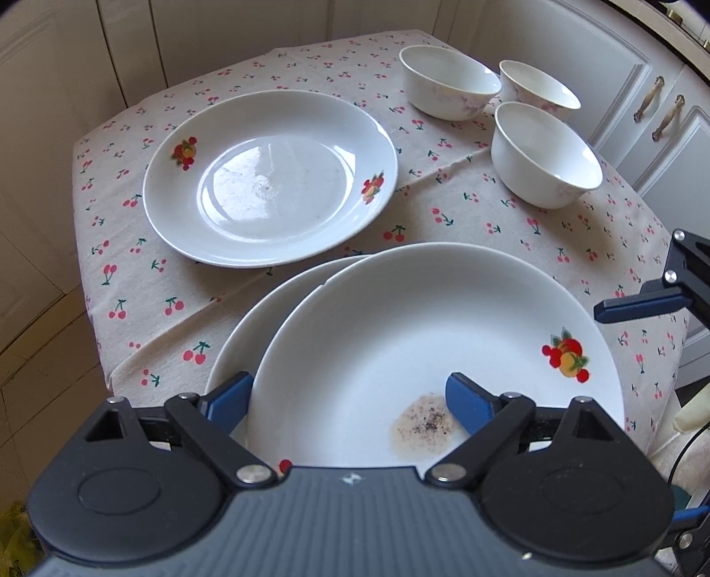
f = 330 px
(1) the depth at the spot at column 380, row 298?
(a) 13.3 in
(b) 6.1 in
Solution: (b)
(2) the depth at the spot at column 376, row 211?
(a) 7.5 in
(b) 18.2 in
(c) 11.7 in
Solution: (a)
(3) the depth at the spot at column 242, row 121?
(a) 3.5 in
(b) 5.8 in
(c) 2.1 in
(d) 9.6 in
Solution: (d)
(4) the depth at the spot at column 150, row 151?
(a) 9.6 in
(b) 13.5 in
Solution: (a)
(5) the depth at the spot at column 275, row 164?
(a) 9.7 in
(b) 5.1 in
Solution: (a)
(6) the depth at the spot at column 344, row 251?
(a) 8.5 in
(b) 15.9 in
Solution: (a)
